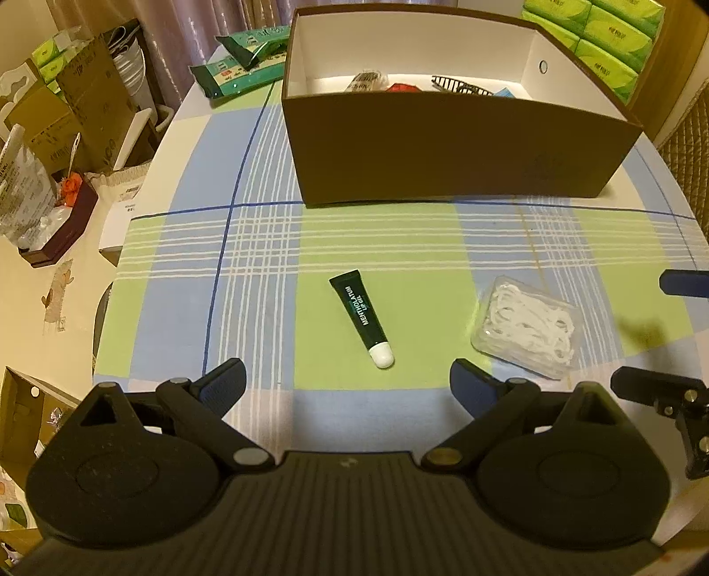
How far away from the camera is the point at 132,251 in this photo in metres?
0.291

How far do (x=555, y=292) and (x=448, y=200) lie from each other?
0.136m

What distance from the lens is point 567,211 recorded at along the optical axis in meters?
0.299

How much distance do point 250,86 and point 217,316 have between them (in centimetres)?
33.6

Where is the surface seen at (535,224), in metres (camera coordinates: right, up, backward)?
(0.188, 0.058, -0.292)

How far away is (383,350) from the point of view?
227mm

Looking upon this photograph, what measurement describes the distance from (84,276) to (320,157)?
704 mm

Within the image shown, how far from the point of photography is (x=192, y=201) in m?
0.315

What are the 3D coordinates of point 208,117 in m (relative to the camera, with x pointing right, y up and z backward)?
(-0.190, 0.224, -0.380)

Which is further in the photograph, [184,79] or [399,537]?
[184,79]

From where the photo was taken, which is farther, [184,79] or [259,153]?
[184,79]

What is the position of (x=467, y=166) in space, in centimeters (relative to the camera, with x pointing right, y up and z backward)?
(10.4, 10.1, -26.4)

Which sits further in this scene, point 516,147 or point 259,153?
point 259,153

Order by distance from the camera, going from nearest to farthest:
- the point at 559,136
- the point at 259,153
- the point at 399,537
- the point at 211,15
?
1. the point at 399,537
2. the point at 559,136
3. the point at 259,153
4. the point at 211,15

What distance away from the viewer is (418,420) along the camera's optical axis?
0.707 ft

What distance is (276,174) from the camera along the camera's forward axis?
1.070 feet

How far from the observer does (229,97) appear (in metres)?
0.400

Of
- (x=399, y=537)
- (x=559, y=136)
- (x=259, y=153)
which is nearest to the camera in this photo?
(x=399, y=537)

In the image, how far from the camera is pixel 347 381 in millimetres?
231

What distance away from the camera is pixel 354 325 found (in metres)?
0.252

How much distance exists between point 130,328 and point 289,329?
0.152 m

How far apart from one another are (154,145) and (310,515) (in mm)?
1505

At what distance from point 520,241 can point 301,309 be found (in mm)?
211
